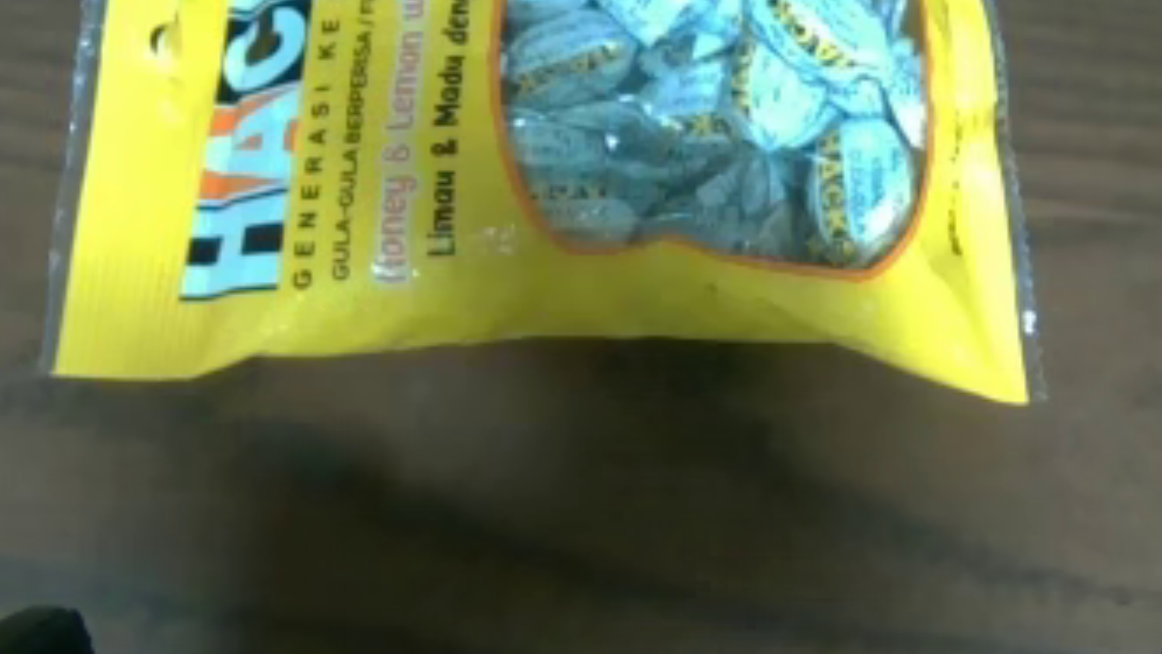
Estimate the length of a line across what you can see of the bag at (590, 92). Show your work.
True span ≈ 16.6 cm
Opposite edges: (78, 79), (1002, 104)
Span in the image = √((1002 − 78)² + (104 − 79)²) = 924 px
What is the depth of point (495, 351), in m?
0.206
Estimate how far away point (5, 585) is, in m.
0.185
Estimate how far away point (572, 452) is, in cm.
20.1
